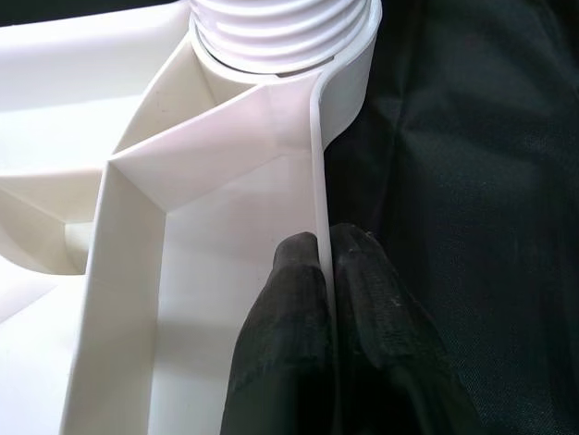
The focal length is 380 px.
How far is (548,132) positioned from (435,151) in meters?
0.039

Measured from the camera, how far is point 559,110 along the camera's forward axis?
0.139m

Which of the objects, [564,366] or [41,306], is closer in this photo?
[564,366]

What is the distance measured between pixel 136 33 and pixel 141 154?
0.218ft

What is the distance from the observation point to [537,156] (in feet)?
0.456

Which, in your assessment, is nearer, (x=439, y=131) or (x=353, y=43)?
(x=353, y=43)

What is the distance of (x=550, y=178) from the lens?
0.135 metres

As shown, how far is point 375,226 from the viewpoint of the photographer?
0.133 metres

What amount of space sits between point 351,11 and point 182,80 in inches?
2.61

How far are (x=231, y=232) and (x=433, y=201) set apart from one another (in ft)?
0.247

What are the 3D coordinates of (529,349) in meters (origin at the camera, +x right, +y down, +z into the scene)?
(0.073, 0.040, 0.114)

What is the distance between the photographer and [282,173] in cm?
14.6

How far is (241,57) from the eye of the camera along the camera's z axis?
12.0 centimetres

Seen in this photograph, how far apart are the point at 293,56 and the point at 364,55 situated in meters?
0.022

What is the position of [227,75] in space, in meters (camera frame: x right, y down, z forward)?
(-0.020, -0.047, 0.126)

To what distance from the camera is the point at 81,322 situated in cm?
9.9

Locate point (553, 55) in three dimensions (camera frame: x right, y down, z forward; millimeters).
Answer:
(104, -64, 148)

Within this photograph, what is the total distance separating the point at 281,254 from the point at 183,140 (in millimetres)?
68

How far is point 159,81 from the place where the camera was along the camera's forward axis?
0.464 feet

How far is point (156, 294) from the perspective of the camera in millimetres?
139

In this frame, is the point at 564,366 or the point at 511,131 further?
the point at 511,131
